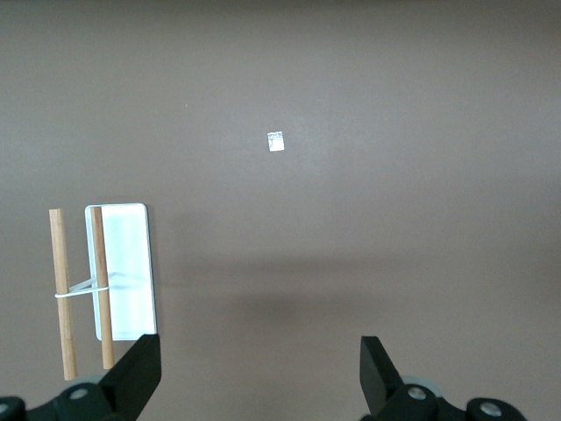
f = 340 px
Along the gripper frame's vertical axis, how far is the small white tag from where the gripper points (mm)? Leave out the unit. Use signs: + is up. +152
Moving forward 200 millimetres along where it's aimed, does the hand stay short of the small white tag? Yes or no? Yes.
